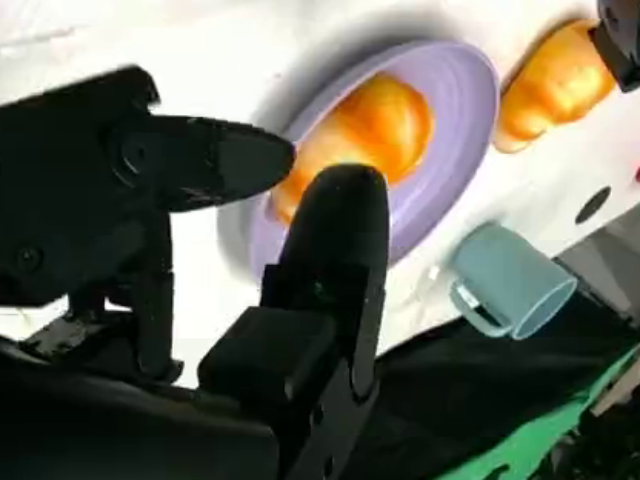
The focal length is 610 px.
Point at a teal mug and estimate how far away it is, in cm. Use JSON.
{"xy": [516, 282], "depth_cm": 53.6}
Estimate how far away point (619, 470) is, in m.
3.53
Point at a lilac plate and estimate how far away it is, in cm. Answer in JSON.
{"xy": [448, 73], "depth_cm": 35.9}
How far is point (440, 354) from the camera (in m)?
0.98
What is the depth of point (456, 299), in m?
0.56
